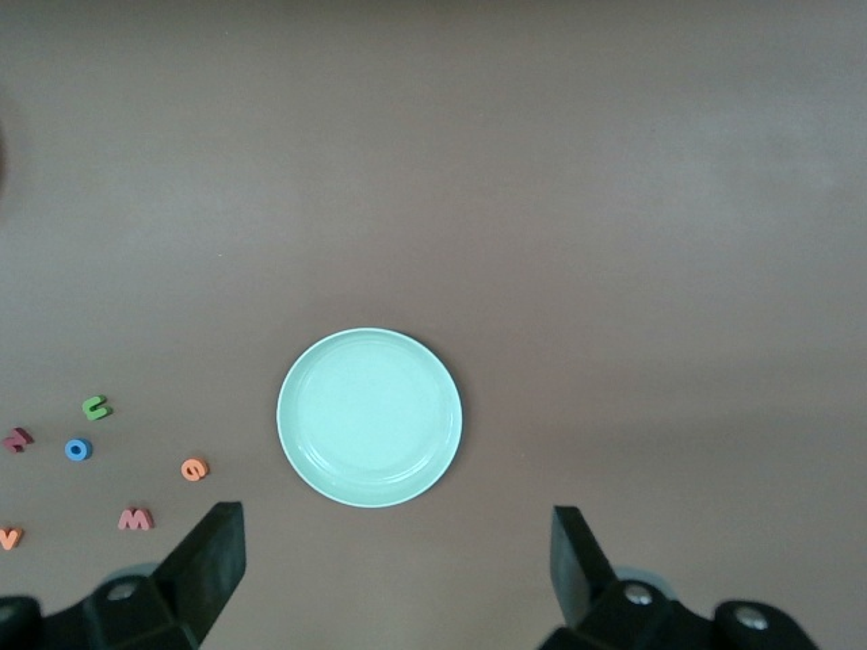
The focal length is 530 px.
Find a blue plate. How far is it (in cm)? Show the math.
Location: (369, 405)
Edge pixels: (305, 353), (434, 482)
Apparent size = sqrt((434 - 305)^2 + (482 - 353)^2) = 182 px
Actual size: about 19.7 cm
Distance = focal length * actual size / apparent size = 530 * 19.7 / 182 = 57.4 cm
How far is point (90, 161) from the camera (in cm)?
55.8
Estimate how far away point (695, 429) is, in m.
0.58
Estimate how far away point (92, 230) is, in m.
0.57
